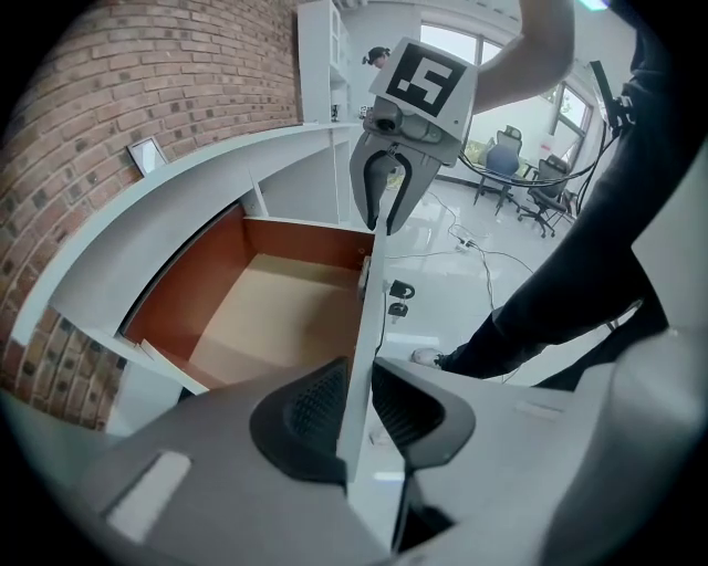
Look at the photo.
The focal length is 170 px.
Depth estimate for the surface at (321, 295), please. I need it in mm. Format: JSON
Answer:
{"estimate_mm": 279}
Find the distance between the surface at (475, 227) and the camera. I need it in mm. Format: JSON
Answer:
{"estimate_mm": 1363}
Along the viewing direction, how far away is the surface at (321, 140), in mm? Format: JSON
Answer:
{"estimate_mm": 485}
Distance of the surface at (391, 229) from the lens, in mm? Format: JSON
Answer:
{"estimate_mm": 192}
